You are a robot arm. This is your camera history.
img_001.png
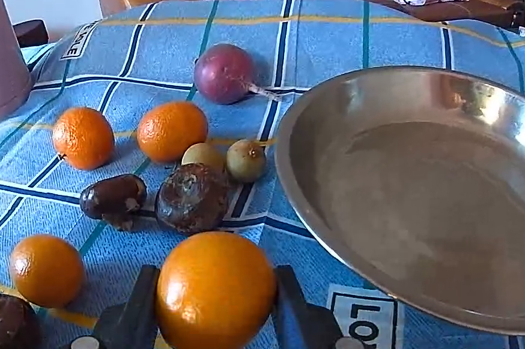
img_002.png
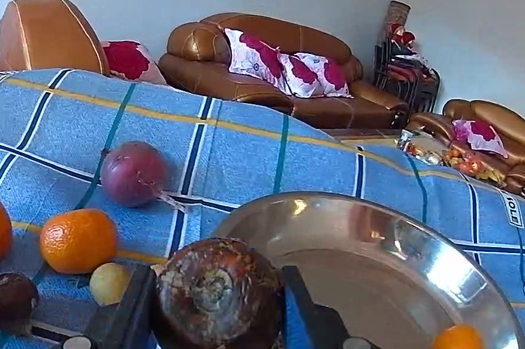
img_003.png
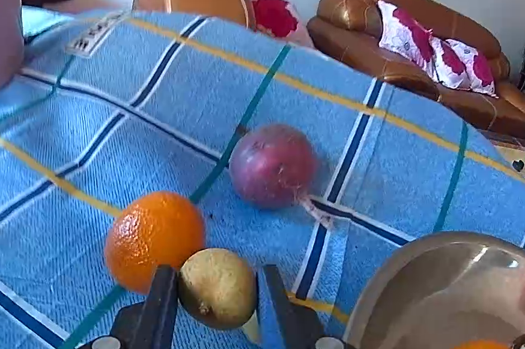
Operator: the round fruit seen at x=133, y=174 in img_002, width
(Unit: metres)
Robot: To grasp the round fruit seen at x=133, y=174 in img_002, the gripper must open about 0.054 m.
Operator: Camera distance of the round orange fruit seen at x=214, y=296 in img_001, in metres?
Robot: The range from the camera to the round orange fruit seen at x=214, y=296 in img_001 is 0.095 m.
